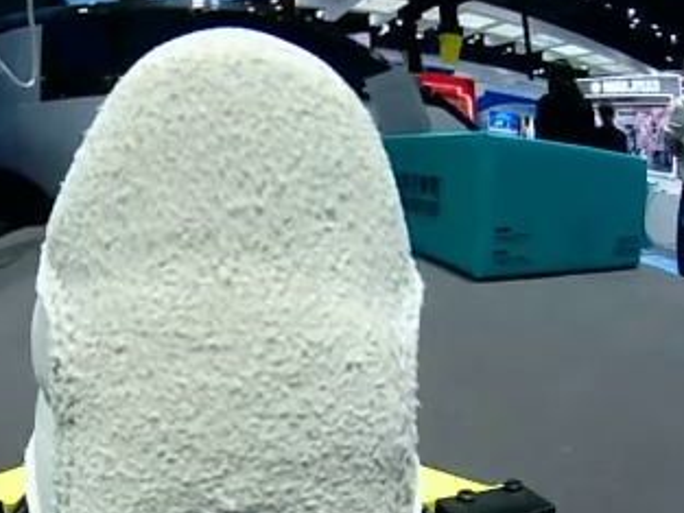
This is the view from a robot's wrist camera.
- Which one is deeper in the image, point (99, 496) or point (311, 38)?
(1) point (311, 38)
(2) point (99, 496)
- (1)
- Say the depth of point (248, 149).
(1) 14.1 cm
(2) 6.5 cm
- (2)
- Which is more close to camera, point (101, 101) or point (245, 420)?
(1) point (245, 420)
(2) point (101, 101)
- (1)
